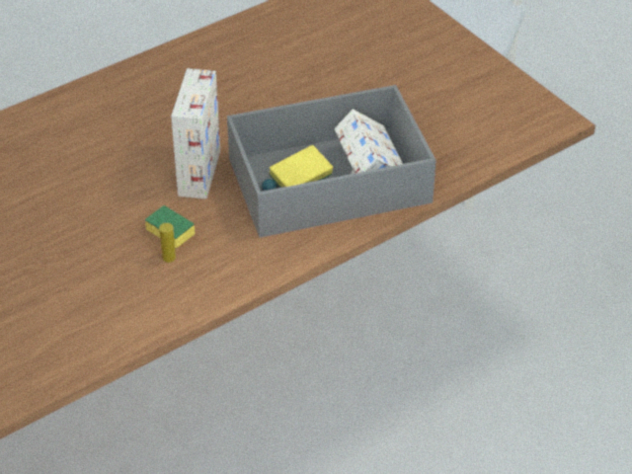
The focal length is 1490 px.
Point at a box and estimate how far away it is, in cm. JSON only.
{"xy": [196, 133], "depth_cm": 305.0}
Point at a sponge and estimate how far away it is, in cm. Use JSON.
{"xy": [301, 168], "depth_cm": 316.6}
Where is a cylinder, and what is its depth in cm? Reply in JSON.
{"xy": [167, 242], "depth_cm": 299.7}
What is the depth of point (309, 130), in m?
3.270
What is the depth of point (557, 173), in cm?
442.3
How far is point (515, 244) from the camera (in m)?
4.206
